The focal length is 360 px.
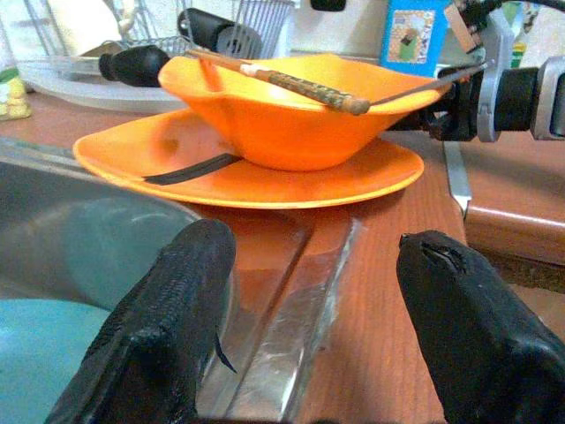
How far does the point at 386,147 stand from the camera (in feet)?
0.96

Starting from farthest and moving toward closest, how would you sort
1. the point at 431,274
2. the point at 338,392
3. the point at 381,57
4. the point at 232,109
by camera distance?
the point at 381,57 > the point at 232,109 > the point at 338,392 > the point at 431,274

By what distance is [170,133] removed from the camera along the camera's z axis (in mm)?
270

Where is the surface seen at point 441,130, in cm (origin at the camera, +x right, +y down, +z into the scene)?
(12.7, -6.9, 29.0)

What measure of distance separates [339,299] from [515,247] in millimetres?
170

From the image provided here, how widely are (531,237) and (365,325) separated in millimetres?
172

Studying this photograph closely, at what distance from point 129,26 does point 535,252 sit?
0.51 m

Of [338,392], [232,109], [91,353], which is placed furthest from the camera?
[232,109]

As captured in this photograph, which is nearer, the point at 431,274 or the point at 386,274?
the point at 431,274

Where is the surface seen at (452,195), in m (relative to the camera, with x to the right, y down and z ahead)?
(0.121, -0.014, 0.260)

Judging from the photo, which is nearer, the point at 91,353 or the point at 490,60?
the point at 91,353

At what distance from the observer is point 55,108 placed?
0.40 m

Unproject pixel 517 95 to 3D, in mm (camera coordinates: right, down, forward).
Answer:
(171, -88, 263)

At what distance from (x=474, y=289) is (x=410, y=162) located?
8.01 inches

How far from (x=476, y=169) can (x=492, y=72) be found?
3.15 inches

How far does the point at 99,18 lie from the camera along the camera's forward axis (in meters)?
0.44

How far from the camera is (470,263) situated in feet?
0.25

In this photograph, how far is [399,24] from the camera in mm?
586

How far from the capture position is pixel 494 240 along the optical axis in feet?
0.84

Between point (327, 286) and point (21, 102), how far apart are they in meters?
0.38

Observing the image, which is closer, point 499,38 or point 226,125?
point 226,125

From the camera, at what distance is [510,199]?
0.27 metres

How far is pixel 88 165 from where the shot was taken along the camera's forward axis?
19.3 centimetres
